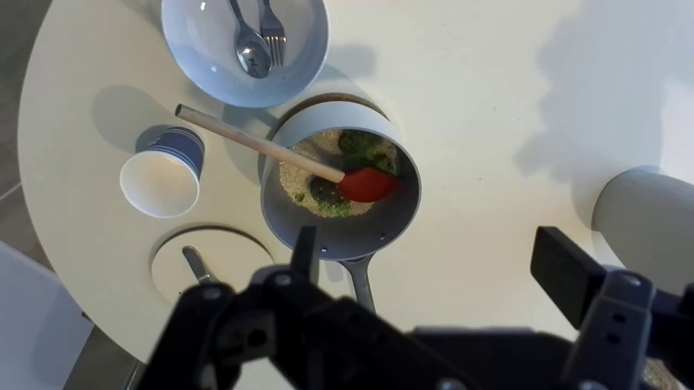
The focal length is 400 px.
Query: Which one is deeper in the image, the point at 503,305 or the point at 198,22?
Result: the point at 503,305
Query: Check: the point at 439,357 nearer than 3 centimetres to camera? True or false?
Result: false
Query: Please tell me the depth of the point at 74,231 as seen from the camera. Measure in cm.
Result: 60.6 centimetres
Query: Could you check if the point at 461,68 is closer to the camera than 80 centimetres? True or false?
Result: true
Query: Tell me how far it is between the point at 503,305 and the point at 198,22. Measure in cm.
Result: 76.3 centimetres
Query: Estimate depth: the point at 634,15. Measure in cm.
Result: 53.4 centimetres
Query: I want to know how far the point at 489,53 is from the camera. Measure in cm.
Result: 53.8 centimetres
